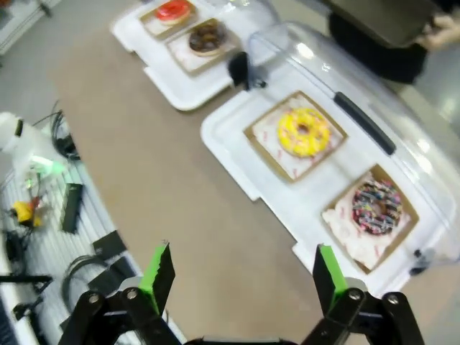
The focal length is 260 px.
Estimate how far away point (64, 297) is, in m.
0.570
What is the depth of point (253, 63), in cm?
41.8
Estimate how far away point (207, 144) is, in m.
0.468
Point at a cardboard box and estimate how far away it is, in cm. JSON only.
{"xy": [267, 156], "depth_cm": 46.4}
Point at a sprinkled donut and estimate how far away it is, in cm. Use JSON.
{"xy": [377, 206], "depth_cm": 37.9}
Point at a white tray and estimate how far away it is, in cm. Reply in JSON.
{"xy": [297, 203], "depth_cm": 43.8}
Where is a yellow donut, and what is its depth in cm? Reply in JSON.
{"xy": [304, 134], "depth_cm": 44.5}
